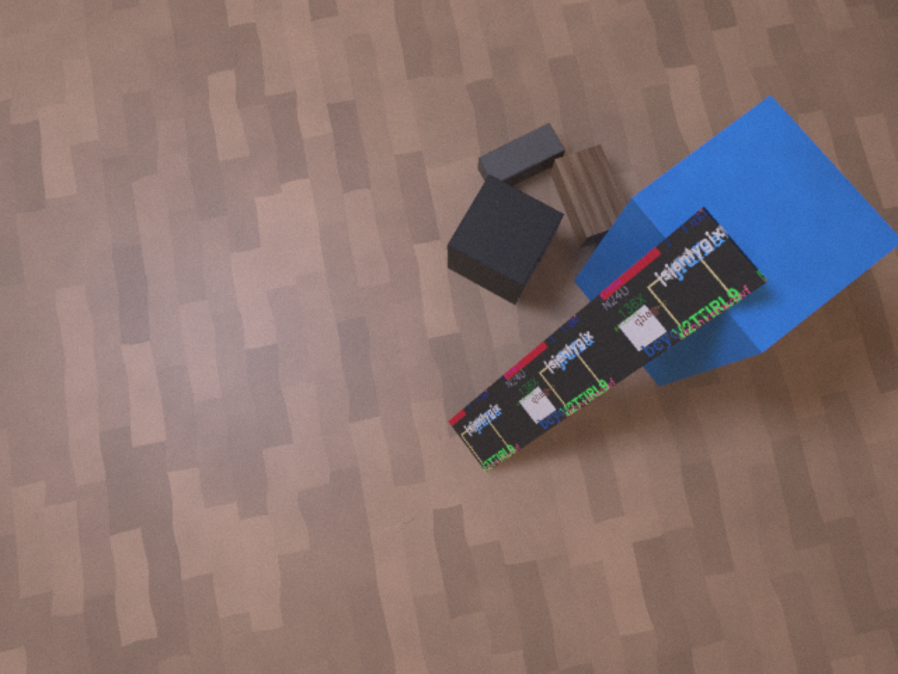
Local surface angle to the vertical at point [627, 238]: 0°
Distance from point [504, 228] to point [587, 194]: 7.6 cm
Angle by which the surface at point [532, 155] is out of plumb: 89°
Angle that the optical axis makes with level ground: 80°
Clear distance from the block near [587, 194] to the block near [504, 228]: 1.7 cm
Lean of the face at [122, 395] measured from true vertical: 90°
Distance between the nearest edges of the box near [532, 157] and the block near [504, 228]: 0.8 cm
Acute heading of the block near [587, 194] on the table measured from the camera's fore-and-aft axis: 18°
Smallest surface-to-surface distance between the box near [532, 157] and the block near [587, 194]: 0.4 cm
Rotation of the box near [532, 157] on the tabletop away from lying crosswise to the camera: 27°
